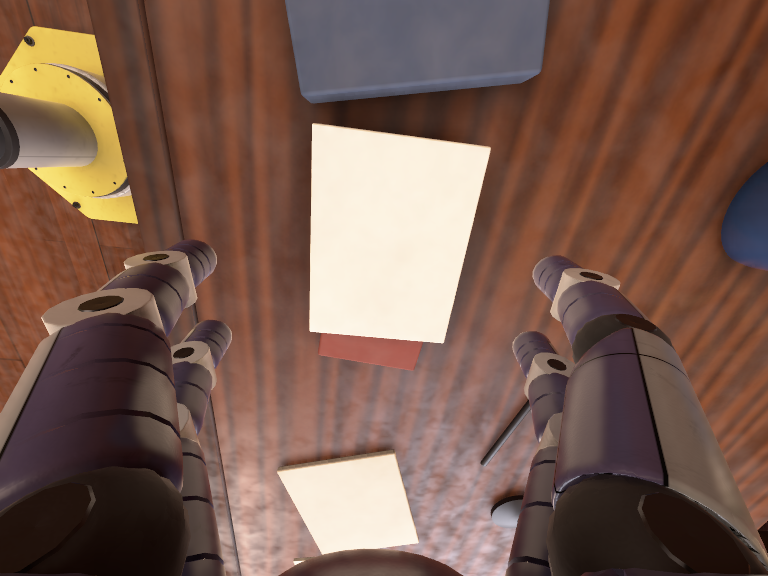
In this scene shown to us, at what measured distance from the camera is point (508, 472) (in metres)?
0.550

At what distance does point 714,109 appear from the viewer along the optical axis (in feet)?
1.006

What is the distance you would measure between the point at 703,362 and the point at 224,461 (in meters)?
0.819

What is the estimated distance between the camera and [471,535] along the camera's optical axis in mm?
637

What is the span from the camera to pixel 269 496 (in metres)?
0.566

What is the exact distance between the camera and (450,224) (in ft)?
1.049

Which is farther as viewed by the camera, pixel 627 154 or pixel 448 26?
pixel 627 154

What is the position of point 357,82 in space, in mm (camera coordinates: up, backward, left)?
(185, -258, 24)

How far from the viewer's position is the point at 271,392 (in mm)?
456

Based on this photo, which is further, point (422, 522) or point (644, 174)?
point (422, 522)

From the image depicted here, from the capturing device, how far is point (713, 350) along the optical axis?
439 mm

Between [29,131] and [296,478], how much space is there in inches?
40.19

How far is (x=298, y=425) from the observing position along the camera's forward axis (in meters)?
0.488

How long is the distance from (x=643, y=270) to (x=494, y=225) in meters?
0.219

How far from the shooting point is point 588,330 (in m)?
0.110

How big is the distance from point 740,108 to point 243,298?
0.614 m

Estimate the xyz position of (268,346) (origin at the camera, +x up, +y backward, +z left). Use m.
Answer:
(-0.086, -0.420, 0.170)

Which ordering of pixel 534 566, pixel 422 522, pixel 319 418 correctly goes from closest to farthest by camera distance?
pixel 534 566 < pixel 319 418 < pixel 422 522

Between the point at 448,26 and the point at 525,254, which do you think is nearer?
the point at 448,26

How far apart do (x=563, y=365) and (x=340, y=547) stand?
0.722m

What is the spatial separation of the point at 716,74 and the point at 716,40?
0.100 feet

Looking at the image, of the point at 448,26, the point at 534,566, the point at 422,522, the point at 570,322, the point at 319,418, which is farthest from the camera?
the point at 422,522

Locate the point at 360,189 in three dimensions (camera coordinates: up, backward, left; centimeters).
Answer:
(10.4, -30.3, 2.5)
